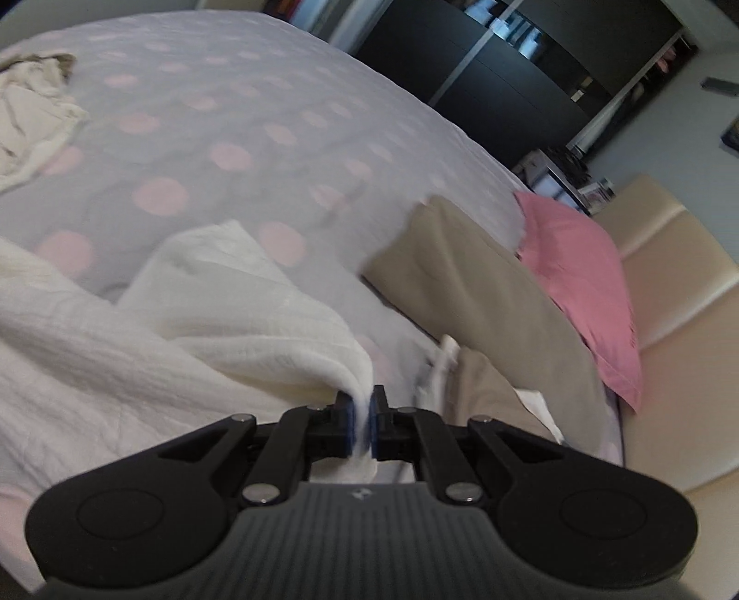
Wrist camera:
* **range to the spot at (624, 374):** 65.1 cm
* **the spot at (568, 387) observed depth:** 49.8 cm
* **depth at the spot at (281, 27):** 106.8 cm
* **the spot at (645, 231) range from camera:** 96.3 cm
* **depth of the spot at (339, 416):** 10.0 cm
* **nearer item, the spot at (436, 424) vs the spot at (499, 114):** the spot at (436, 424)
